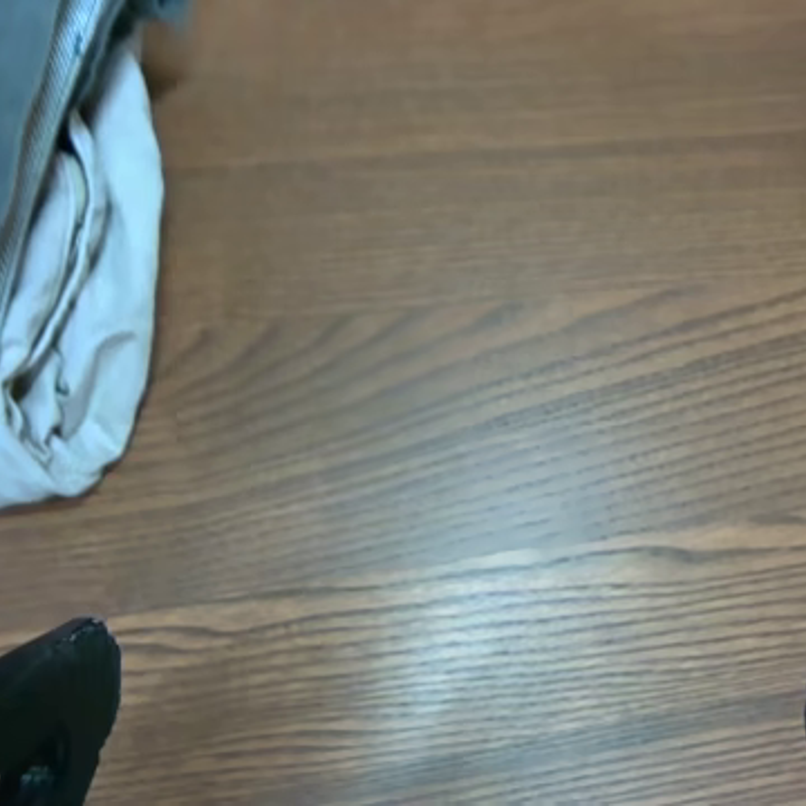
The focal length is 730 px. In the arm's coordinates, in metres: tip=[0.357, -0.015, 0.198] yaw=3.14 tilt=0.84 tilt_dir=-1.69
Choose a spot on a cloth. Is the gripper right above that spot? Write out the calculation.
Cloth: at (30, 424)
Spot straight below the gripper: (399, 683)
Error right in the image ≈ -0.147 m
Error up in the image ≈ 0.092 m
Image right, in the arm's axes = (cos(yaw), sin(yaw)) = (cos(3.14), sin(3.14)) = (-1.000, 0.002)
Image up, in the arm's axes = (-sin(yaw), cos(yaw)) = (-0.002, -1.000)
Move = error right × image right + error up × image up = -0.147 × (-1.000, 0.002) + 0.092 × (-0.002, -1.000) = (0.147, -0.092) m
Target = tip + move = (0.357, -0.015) + (0.147, -0.092) = (0.504, -0.107) m
Distance to move = √(0.147² + (-0.092)²) = 0.173 m
Lined up (within 0.02 m)? 0.173 ≥ 0.02, so no
